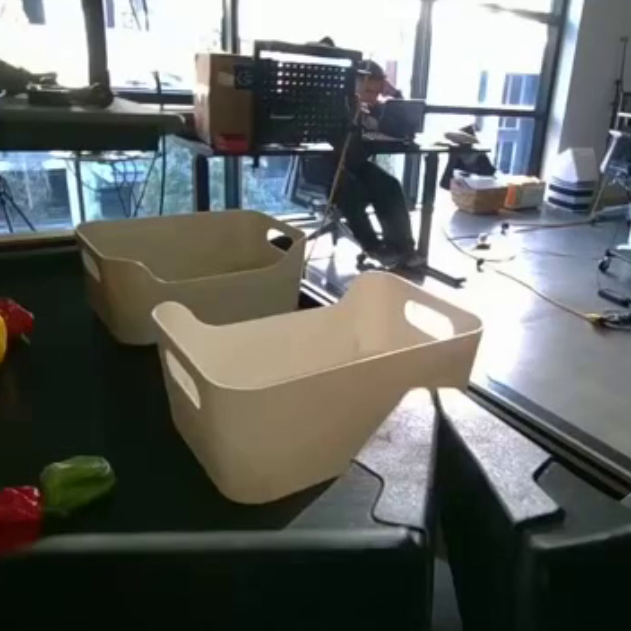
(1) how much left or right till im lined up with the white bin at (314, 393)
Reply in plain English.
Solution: Laterally, the white bin at (314, 393) lies away from the gripper tips by 5 cm left.
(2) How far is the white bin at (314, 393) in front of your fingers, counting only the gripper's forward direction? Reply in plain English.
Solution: Looking down the gripper's axis, the fingertips are behind the white bin at (314, 393) by 18 cm.
